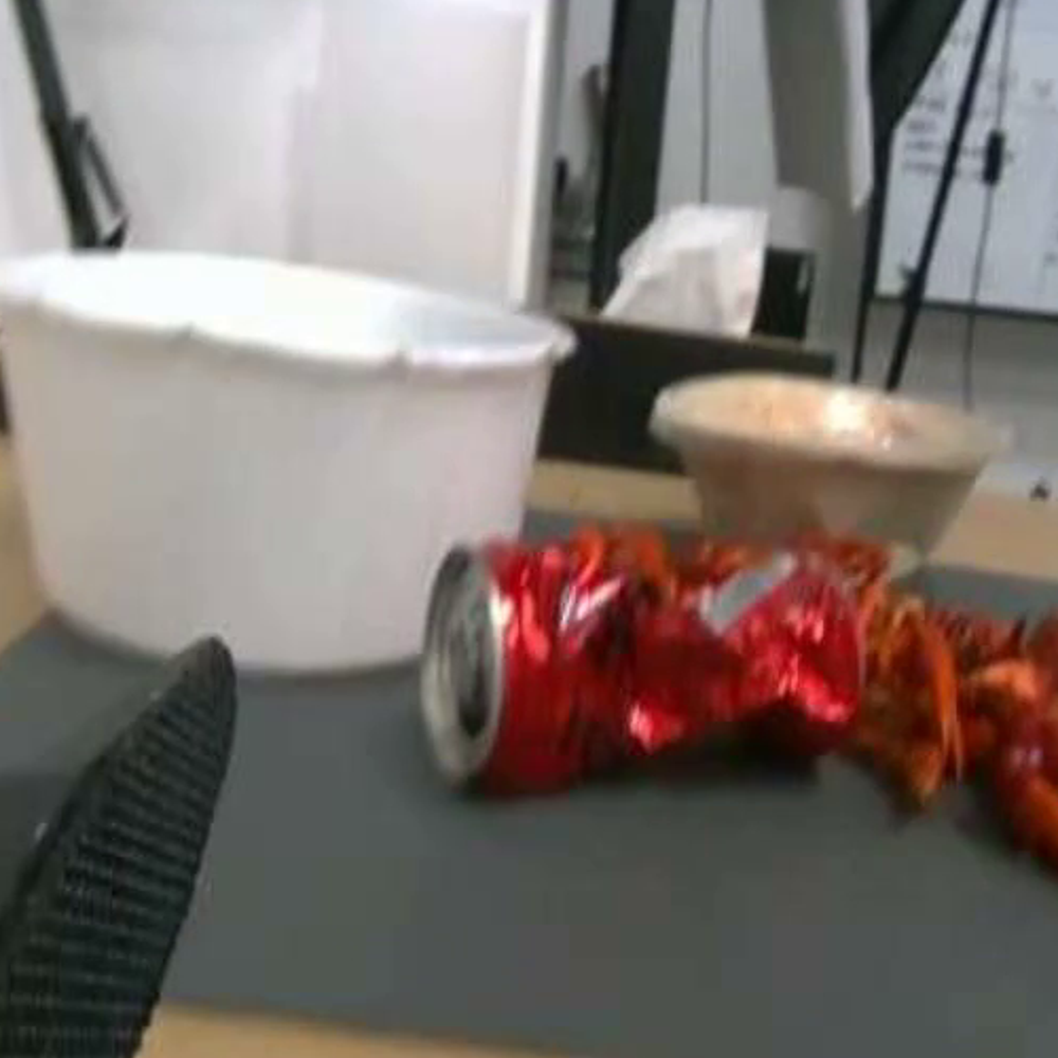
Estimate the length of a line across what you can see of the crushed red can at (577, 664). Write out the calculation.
Real span ≈ 13.5 cm
Edge pixels: (422, 672), (862, 651)
Span in the image = √((862 - 422)² + (672 - 651)²) = 441 px
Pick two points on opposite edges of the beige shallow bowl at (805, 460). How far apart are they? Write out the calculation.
Real span ≈ 14.0 cm
Edge pixels: (678, 450), (977, 474)
Span in the image = √((977 - 678)² + (474 - 450)²) = 300 px
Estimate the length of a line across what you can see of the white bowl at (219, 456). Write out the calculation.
Real span ≈ 17.4 cm
Edge pixels: (13, 424), (521, 505)
Span in the image = √((521 - 13)² + (505 - 424)²) = 514 px
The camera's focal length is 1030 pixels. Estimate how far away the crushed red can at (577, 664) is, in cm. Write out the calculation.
Distance = focal length · real span / span in the image = 1030 · 13.5 / 441 = 31.5 cm
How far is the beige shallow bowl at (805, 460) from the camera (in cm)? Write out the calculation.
Distance = focal length · real span / span in the image = 1030 · 14.0 / 300 = 48.1 cm
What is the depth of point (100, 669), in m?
0.336
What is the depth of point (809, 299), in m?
2.658
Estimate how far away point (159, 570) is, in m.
0.329
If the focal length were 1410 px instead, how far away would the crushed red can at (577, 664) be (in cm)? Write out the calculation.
Distance = focal length · real span / span in the image = 1410 · 13.5 / 441 = 43.2 cm
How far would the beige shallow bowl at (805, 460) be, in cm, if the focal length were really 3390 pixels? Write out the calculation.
Distance = focal length · real span / span in the image = 3390 · 14.0 / 300 = 158.2 cm
